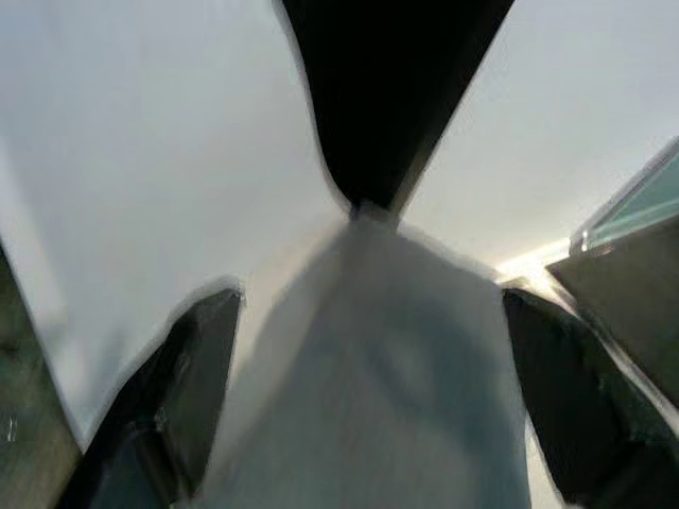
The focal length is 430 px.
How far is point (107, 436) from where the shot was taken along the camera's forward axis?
66 mm

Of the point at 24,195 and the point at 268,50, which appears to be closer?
the point at 24,195

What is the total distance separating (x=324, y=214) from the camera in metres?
0.591

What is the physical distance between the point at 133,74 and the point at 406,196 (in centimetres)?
39.2

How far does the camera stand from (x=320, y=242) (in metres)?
0.592

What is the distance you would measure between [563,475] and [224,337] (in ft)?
0.246

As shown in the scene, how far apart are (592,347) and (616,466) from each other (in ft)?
0.068

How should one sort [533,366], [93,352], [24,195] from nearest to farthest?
[533,366]
[24,195]
[93,352]

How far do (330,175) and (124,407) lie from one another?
20.80 inches

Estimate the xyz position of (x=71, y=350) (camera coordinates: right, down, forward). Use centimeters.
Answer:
(-18.0, 6.5, 29.1)

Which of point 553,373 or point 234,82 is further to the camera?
point 234,82

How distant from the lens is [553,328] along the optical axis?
0.089m

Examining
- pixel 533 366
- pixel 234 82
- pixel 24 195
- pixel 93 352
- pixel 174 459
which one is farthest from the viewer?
pixel 234 82

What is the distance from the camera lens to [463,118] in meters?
0.560

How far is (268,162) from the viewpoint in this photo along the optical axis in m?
0.475

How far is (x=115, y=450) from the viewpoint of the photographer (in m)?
0.064

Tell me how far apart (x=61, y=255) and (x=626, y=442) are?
0.300 meters

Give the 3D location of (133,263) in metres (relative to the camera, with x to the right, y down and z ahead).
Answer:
(-0.164, 0.008, 0.343)

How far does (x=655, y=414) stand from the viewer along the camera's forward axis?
2.73 inches

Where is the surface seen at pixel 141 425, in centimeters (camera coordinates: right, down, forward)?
(-3.1, 2.6, 6.7)

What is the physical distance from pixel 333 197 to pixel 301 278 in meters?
0.120

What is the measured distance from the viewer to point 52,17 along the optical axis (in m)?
0.257

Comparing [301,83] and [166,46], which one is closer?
[166,46]
